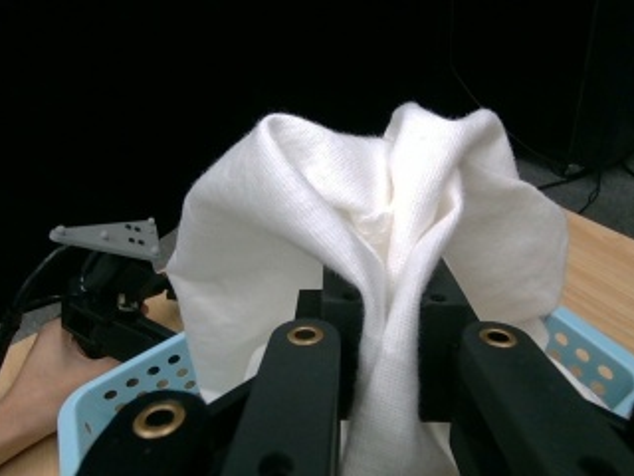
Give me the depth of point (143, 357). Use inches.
It's 11.7 inches away.
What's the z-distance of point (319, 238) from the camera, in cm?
About 8.6 centimetres from the camera.
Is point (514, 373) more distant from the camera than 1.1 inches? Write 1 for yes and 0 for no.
1
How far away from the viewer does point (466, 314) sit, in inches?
Approximately 3.0 inches.
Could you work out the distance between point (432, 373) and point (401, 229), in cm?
That's roughly 3.0 centimetres.
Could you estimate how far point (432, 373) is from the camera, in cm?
It's about 7.7 centimetres away.
